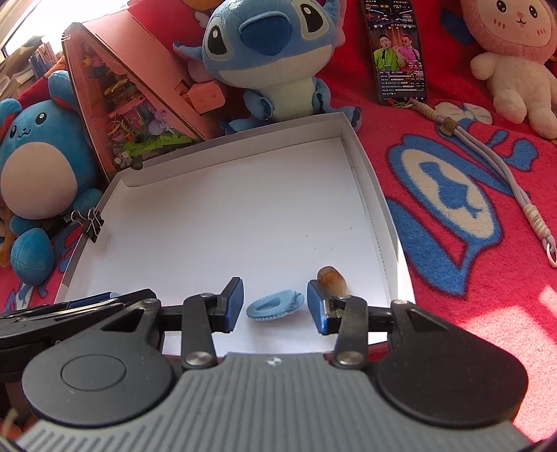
Taking depth into account, the brown acorn seen at x=331, y=278 and the spot at x=468, y=114 are 297 mm apart.
Going straight from the spot at x=204, y=77 to the spot at x=230, y=321 covers 284 mm.
Of the spot at x=335, y=272 and the spot at x=186, y=6, the camera is farther from the spot at x=186, y=6.
Looking through the camera, the brown acorn seen at x=331, y=278 is about 164 mm away.
